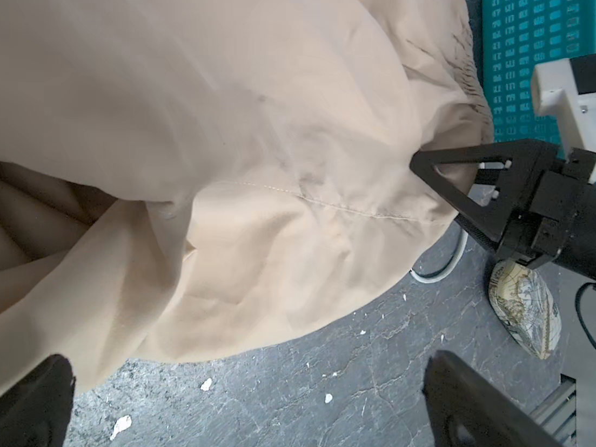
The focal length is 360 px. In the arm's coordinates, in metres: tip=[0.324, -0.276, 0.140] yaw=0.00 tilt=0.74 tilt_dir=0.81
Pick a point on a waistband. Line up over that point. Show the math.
Waistband: at (468, 89)
Where the gripper would land: (124, 283)
Error right in the image ≈ 0.290 m
Error up in the image ≈ 0.133 m
Image right, in the arm's axes = (cos(yaw), sin(yaw)) = (cos(0.00), sin(0.00)) = (1.000, 0.000)
Image up, in the arm's axes = (-sin(yaw), cos(yaw)) = (0.000, 1.000)
Move = error right × image right + error up × image up = 0.290 × (1.000, 0.000) + 0.133 × (0.000, 1.000) = (0.290, 0.133) m
New position = tip + move = (0.324, -0.276) + (0.290, 0.133) = (0.614, -0.143) m
Distance to move = √(0.290² + 0.133²) = 0.319 m
Lined up to begin with (within 0.02 m)? 0.319 ≥ 0.02, so no
